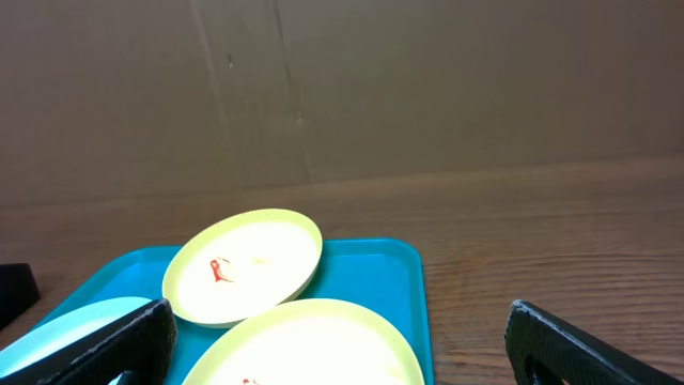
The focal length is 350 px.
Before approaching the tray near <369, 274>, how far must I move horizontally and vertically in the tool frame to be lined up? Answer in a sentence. It's 1.3 in right and 6.9 in down.
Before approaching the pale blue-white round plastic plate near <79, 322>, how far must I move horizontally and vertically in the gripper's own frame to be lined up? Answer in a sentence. Go 11.0 in left and 8.2 in down.
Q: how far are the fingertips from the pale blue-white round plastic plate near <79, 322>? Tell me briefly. 15.9 in from the fingertips.
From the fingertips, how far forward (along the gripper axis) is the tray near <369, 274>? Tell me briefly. Close to 9.7 in.
